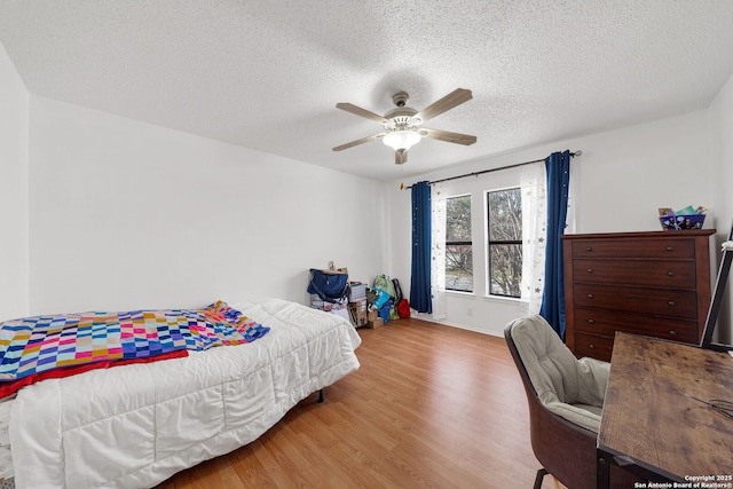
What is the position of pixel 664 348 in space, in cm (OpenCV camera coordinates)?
(154, 54, 141)

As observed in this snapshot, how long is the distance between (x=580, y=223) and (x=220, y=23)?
3690 millimetres

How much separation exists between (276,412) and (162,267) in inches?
69.3

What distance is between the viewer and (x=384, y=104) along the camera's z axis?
219cm

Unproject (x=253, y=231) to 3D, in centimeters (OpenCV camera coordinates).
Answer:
(-134, -15, 323)

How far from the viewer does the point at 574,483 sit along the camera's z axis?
102 cm

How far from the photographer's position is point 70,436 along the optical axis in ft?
3.91

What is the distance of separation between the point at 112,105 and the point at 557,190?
4352 millimetres

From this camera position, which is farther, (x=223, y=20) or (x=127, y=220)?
(x=127, y=220)

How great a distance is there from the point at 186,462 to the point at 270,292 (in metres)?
1.98

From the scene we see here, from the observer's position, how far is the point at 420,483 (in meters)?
1.48

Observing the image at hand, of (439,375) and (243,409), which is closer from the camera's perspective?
(243,409)

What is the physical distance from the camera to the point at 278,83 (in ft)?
6.26

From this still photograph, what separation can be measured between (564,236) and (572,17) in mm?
1878

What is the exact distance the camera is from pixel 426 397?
90.7 inches

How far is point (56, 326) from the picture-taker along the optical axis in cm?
173

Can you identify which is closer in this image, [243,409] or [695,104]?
[243,409]

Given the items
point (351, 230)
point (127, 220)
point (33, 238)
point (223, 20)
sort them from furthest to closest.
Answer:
point (351, 230)
point (127, 220)
point (33, 238)
point (223, 20)

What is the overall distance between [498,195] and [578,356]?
2162 millimetres

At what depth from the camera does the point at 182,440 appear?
1.47m

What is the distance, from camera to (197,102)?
216cm

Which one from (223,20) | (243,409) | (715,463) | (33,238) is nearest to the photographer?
(715,463)

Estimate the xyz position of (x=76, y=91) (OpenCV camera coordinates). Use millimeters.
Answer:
(-2116, -1118, 1985)
